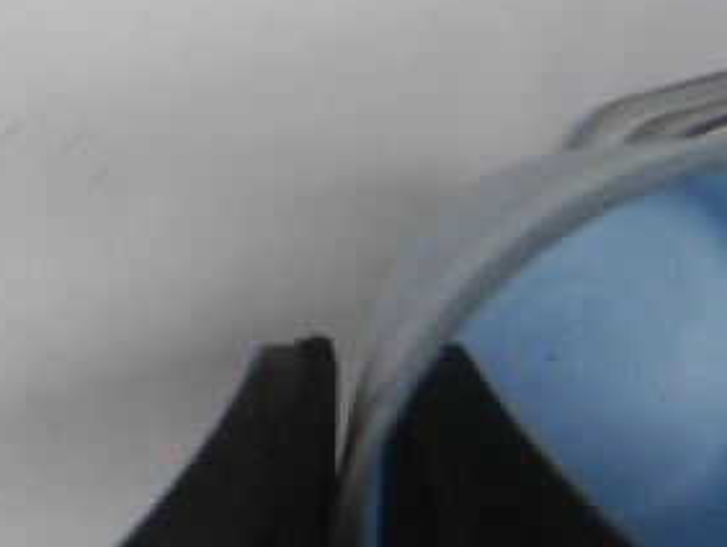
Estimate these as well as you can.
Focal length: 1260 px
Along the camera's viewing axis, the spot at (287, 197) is 27.9 cm out.
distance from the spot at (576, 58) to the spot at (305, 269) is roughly 7.9 cm
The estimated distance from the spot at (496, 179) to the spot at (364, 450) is 16.4 cm.
